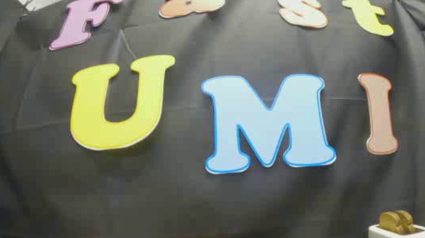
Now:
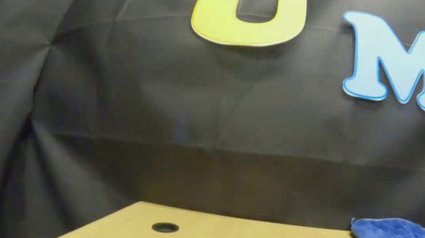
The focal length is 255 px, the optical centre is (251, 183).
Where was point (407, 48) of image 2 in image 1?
[269, 103]
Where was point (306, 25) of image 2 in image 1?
[165, 110]
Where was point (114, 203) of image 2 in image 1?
out of view
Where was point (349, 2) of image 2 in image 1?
[211, 66]
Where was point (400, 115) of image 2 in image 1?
[268, 178]
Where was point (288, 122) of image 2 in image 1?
[164, 208]
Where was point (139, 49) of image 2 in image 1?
[39, 159]
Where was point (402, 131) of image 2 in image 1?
[274, 192]
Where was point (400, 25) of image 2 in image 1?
[264, 76]
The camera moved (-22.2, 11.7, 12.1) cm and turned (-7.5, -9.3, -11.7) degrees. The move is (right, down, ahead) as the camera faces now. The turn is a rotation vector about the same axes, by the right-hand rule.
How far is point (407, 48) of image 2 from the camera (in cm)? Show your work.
Same point in image 1: (269, 103)
Lens distortion: too large to triangulate
Depth by eye ≈ 54.0 cm
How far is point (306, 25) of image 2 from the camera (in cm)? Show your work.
Same point in image 1: (165, 110)
Lens distortion: too large to triangulate
Depth by eye ≈ 56.0 cm
